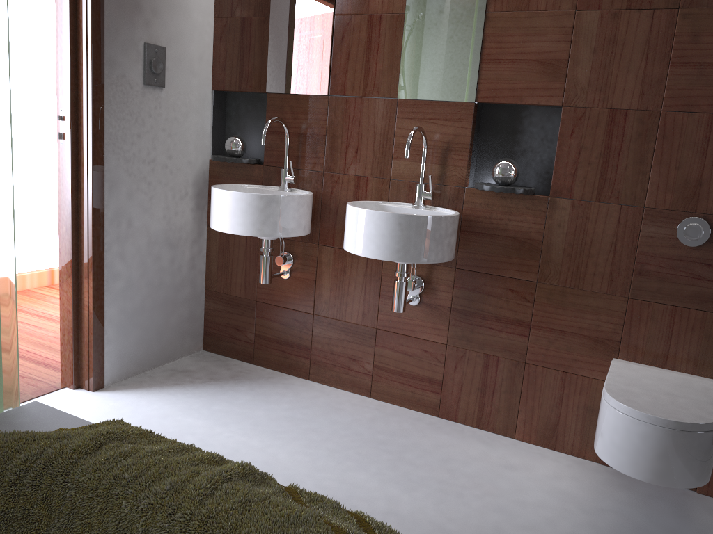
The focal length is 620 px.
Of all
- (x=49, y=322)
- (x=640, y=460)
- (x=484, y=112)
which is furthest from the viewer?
(x=49, y=322)

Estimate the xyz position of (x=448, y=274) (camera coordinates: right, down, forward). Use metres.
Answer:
(0.37, 0.03, 2.45)

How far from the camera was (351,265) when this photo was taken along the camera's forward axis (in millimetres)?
2646

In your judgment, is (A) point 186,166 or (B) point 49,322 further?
(B) point 49,322

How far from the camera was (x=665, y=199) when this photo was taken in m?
2.06

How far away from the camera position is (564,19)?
2.13 m

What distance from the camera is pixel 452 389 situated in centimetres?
251

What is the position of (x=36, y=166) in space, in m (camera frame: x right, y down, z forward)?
(-2.00, -0.63, 3.86)

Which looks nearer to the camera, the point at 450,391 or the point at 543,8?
the point at 543,8

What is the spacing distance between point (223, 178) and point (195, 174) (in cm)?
13

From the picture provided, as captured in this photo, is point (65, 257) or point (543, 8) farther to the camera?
point (65, 257)

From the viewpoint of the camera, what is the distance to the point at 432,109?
238 cm

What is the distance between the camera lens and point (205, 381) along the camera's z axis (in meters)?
2.73

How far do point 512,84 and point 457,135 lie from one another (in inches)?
10.5

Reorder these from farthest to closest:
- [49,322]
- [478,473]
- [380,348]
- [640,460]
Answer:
1. [49,322]
2. [380,348]
3. [478,473]
4. [640,460]

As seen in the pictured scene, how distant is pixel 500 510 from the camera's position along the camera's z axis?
1.93 meters

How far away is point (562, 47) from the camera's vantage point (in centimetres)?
214

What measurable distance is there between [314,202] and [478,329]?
0.89 metres

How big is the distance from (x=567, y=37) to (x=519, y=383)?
127 centimetres

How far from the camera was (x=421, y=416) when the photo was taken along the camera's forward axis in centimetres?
255

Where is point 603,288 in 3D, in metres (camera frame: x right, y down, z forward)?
(0.87, 0.08, 2.19)

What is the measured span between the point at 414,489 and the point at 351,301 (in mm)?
903

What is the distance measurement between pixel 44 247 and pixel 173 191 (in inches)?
69.1
